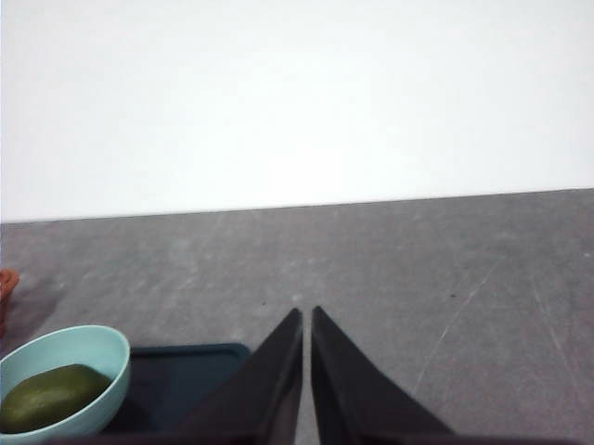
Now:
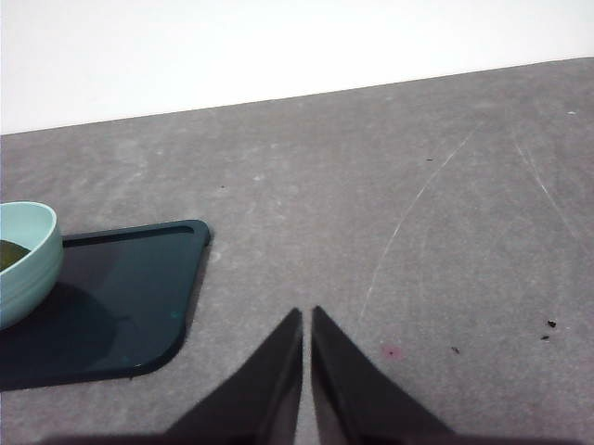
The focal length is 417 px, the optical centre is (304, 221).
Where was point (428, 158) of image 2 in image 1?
[451, 294]
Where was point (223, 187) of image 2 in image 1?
[264, 305]
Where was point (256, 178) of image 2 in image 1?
[294, 297]
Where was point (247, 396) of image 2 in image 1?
on the gripper
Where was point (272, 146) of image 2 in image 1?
[309, 261]
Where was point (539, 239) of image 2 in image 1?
[550, 403]
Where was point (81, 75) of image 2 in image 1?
[144, 175]
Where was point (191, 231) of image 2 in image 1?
[235, 356]
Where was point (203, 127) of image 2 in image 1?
[247, 231]
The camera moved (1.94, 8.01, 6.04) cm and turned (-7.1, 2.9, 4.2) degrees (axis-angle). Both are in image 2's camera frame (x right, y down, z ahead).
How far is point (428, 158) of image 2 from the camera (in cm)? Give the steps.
Match in image 1: (451, 294)
Lens distortion: small
Corrected for the turn = (451, 294) rotated by (7.1, -2.9, -4.2) degrees = (429, 231)
Parallax in y = 231 − 158 = 73 px
Pixels from centre = 231 − 221 = 10 px
Depth = (focal length × move down − pixels from centre × move ahead) ÷ parallax = (417 × 8.01 − 10 × 6.04) ÷ 73 = (3340.17 − 60.4) ÷ 73 = 3279.77 ÷ 73 = 44.9 cm
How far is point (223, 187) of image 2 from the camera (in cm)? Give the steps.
Match in image 1: (264, 305)
Lens distortion: small
Corrected for the turn = (264, 305) rotated by (7.1, -2.9, -4.2) degrees = (248, 256)
Parallax in y = 256 − 187 = 69 px
Pixels from centre = 256 − 221 = 35 px
Depth = (focal length × move down − pixels from centre × move ahead) ÷ parallax = (417 × 8.01 − 35 × 6.04) ÷ 69 = (3340.17 − 211.4) ÷ 69 = 3128.77 ÷ 69 = 45.3 cm
